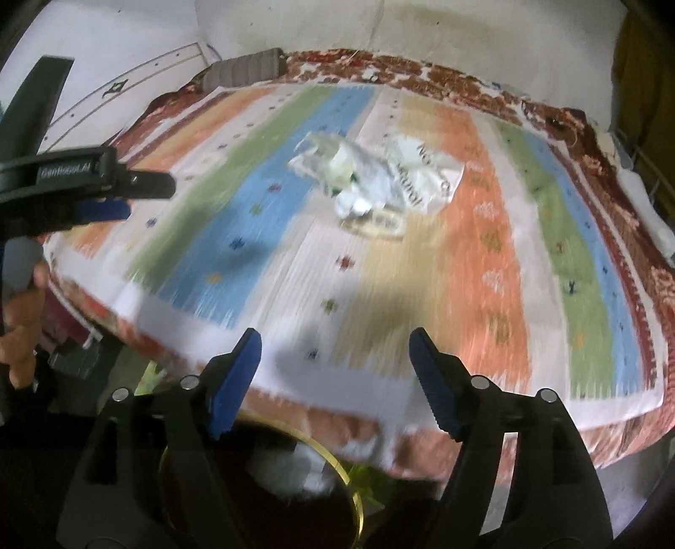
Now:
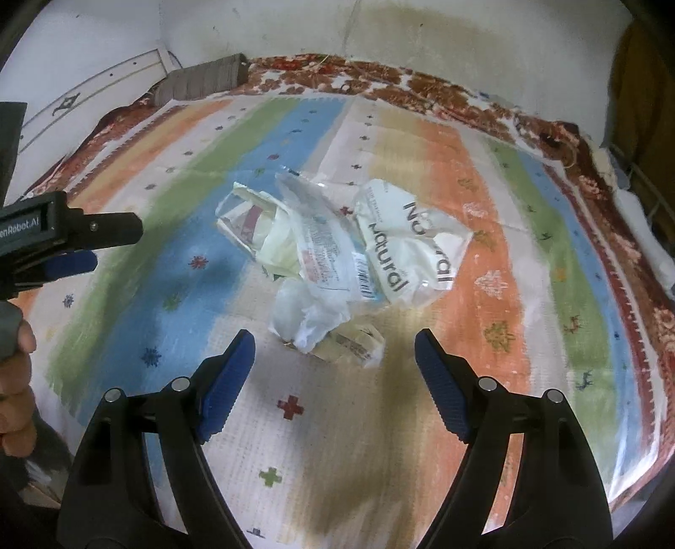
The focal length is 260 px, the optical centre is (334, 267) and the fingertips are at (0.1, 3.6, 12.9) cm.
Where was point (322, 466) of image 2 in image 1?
[366, 301]
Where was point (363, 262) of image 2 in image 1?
[392, 184]
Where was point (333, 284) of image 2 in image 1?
[374, 185]
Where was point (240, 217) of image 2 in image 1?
[309, 157]
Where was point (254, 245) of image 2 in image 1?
[318, 173]
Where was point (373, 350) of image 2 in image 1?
[400, 224]
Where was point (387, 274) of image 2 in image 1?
[408, 195]
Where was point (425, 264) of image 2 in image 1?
[434, 186]
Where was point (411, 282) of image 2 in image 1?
[425, 198]
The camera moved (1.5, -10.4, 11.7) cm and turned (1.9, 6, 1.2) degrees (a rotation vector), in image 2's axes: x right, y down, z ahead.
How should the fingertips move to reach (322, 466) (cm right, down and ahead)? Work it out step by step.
Same point in image 1: (366, 301)
Lens distortion: too large to triangulate
Depth ≈ 15.0 cm
Right of the camera ≈ -0.9 cm
Down from the camera ≈ 14.6 cm
Offset = (right, down, depth) - fingertips = (-0.9, 14.6, 15.0) - (0.1, 3.6, 12.9) = (-1.0, 11.0, 2.1) cm
Is that point where the fingertips would close? no
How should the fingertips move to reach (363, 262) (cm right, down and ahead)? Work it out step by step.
Same point in image 1: (392, 184)
Lens distortion: too large to triangulate
Depth ≈ 24.5 cm
Right of the camera = (x - centre x) × depth / focal length = (363 - 334) × 24.5 / 260 = 2.7 cm
Down from the camera = (y - centre y) × depth / focal length = (262 - 267) × 24.5 / 260 = -0.5 cm
Offset = (right, down, depth) - fingertips = (2.7, -0.5, 24.5) - (0.1, 3.6, 12.9) = (2.6, -4.1, 11.6) cm
Is that point where the fingertips would close? no
